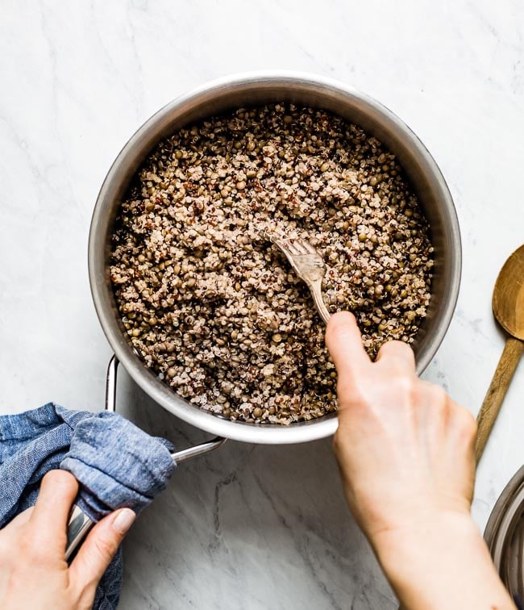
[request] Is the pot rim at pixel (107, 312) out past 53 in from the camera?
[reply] Nope.
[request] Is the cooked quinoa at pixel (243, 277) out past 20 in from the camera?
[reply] Yep.
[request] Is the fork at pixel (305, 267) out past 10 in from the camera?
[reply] Yep.
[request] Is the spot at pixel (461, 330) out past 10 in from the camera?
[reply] Yep.
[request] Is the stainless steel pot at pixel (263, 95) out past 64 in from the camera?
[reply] Nope.
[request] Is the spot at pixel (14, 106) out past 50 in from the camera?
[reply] Nope.
